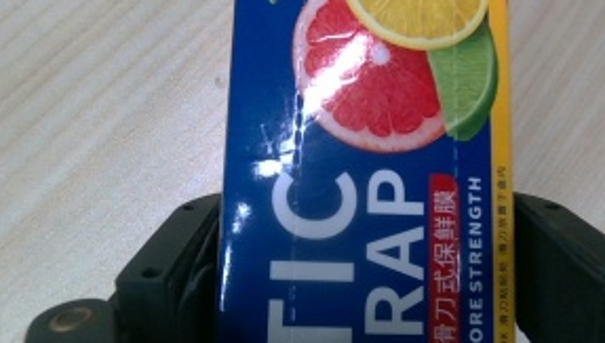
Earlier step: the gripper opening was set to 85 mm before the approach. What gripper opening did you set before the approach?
I set the gripper opening to 85 mm.
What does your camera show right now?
It shows a shiny blue package with fruit pictures and white lettering between my black gripper fingers, over a light wood-grain surface.
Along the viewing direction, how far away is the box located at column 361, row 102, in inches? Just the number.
2.8
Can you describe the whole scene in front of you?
A blue box with a yellow side is right in front of me, printed with citrus slices, white English lettering and some Chinese characters. My dark gripper fingers are on either side of it. Behind it is a pale surface with a wood grain.
